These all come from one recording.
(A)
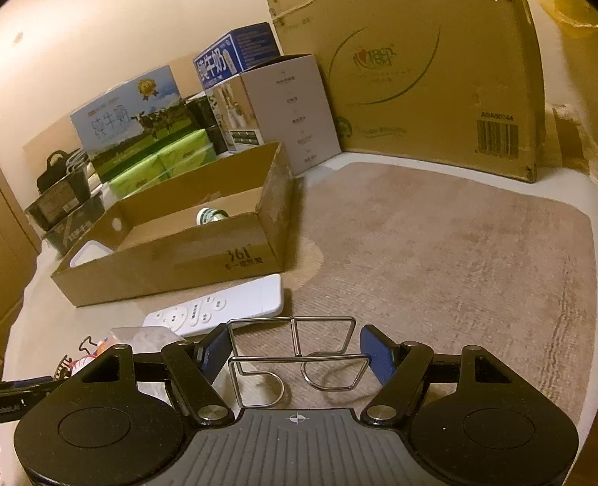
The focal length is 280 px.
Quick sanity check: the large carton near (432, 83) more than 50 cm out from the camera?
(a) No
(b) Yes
a
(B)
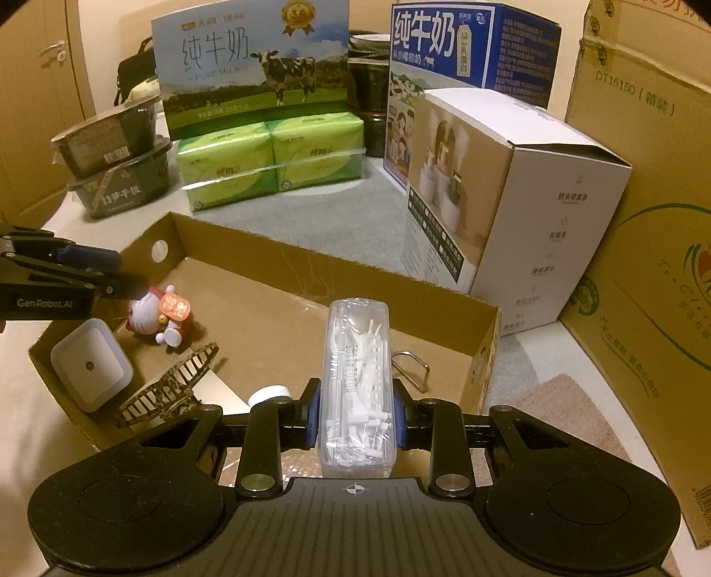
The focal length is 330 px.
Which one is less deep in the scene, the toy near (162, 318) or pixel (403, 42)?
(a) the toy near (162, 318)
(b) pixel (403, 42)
a
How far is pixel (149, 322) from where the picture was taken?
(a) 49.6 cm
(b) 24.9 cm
b
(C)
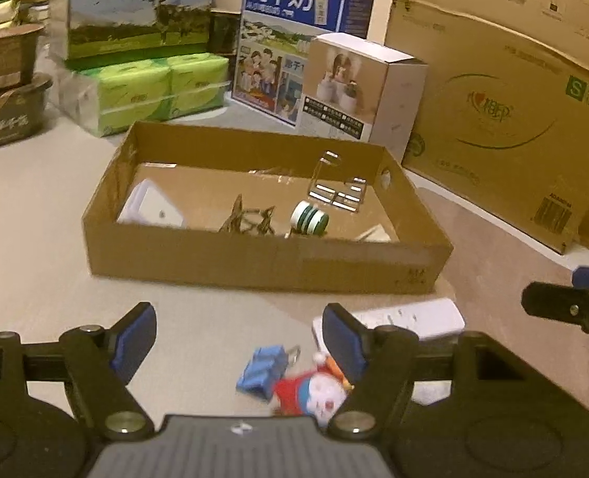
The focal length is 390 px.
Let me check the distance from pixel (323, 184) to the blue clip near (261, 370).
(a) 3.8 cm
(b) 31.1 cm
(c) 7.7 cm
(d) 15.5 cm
b
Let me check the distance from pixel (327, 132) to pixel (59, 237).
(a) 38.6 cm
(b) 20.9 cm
a
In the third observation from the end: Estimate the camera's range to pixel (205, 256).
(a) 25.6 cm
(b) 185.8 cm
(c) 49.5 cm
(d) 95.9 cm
a
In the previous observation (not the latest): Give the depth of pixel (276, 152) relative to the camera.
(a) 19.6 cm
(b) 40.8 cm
b
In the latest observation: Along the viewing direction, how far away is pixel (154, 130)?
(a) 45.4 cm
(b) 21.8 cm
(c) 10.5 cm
a
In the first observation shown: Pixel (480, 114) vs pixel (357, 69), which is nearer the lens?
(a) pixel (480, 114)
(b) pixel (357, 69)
a
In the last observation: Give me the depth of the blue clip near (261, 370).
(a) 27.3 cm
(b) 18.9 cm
a
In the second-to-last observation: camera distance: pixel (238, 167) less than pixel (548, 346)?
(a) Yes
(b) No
b
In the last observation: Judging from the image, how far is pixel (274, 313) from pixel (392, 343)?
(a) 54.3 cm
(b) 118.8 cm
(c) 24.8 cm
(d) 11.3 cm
c
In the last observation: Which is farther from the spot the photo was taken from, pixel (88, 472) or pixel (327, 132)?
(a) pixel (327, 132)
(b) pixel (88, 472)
a
